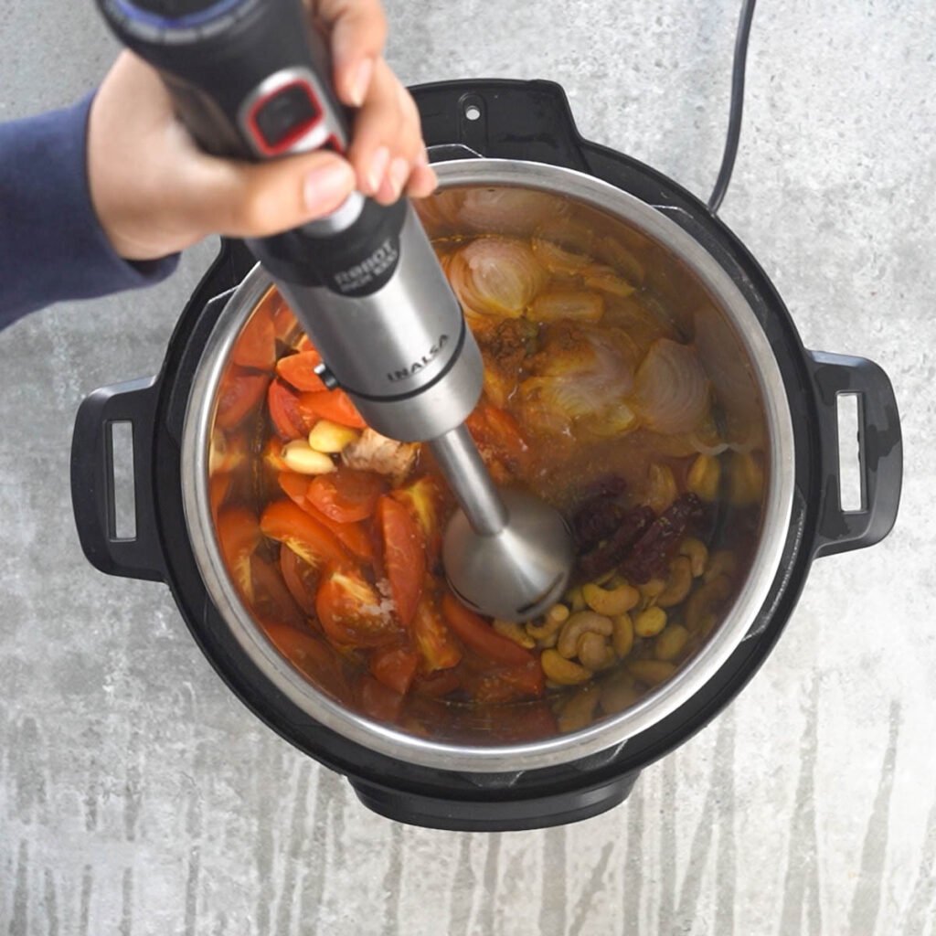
- I'd like the distance from the camera to the stainless steel blender shaft at [470, 481]. Give it in m. Reply in plain English.
- Around 0.577 m.
- Estimate the camera's range to the stainless steel inner pot at [650, 702]. Give it in m. Reply in plain English.
- Roughly 0.587 m.
- Determine whether the tomato wedge at [402, 556] is located at a distance greater than 0.3 m from the camera. Write 1 for yes and 0 for no.
- 1
- Work out how far the pressure cooker at [488, 760] is from the camera's viewpoint. Give it in m. Reply in plain English.
- The camera is 0.596 m from the pressure cooker at [488, 760].
- What's the range from the camera to the black plastic housing at [618, 766] in m? Reply in plain English.
- Looks like 0.623 m.
- Give me the depth of the spot at [4, 572]. Give it in m. Reply in plain English.
- Roughly 0.774 m.
- How far does the sliced onion at [581, 382] lie from the point of view of this shot in m? Reply in plain English.
- I'd estimate 0.660 m.
- Tell me the distance from the camera to the spot at [185, 755]. Give it in m. Reply in plain English.
- Roughly 0.761 m from the viewpoint.
